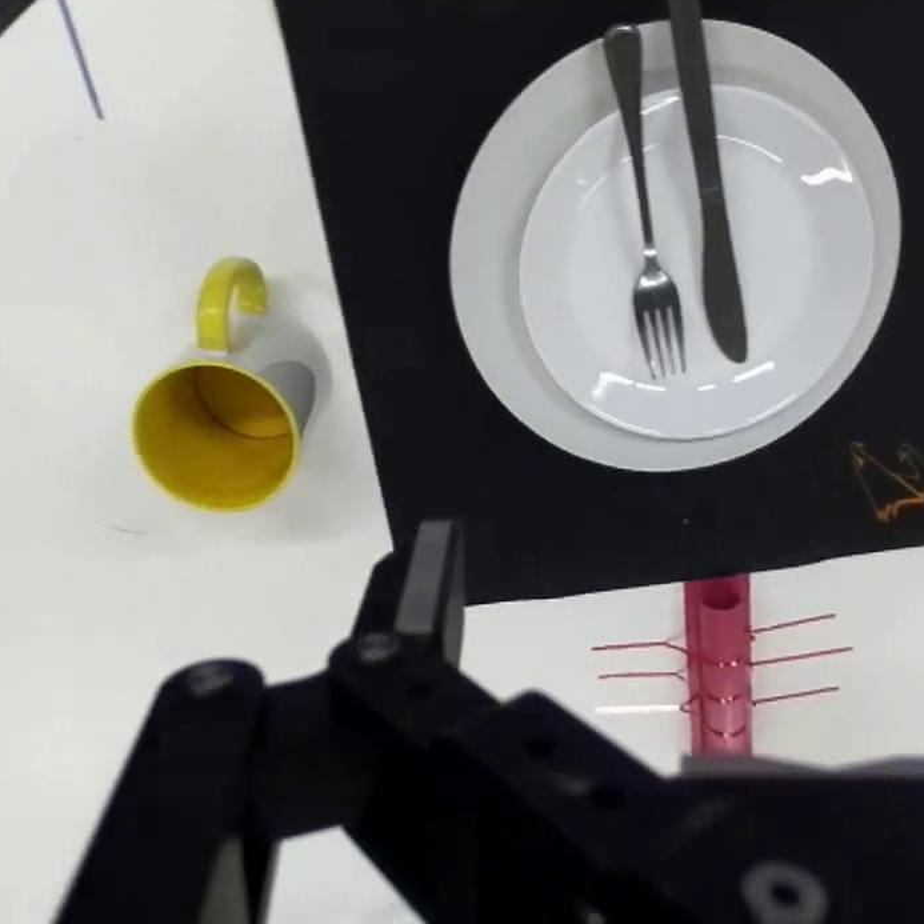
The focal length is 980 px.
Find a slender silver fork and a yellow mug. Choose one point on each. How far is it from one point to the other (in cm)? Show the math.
Slender silver fork: at (658, 315), depth ≈ 53.2 cm
Yellow mug: at (226, 406), depth ≈ 55.0 cm
Difference in the image plane ≈ 24.6 cm
Depth difference = 55.0 − 53.2 = 1.8 cm
Straight-line distance = √(difference in the image plane² + depth difference²) = √(24.6² + 1.8²) = 24.7 cm
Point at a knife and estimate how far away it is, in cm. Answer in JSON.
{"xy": [723, 302], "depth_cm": 52.3}
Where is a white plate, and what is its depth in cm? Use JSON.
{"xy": [759, 62], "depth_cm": 47.5}
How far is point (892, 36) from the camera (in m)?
0.490
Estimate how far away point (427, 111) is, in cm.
50.1
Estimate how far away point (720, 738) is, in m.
0.654
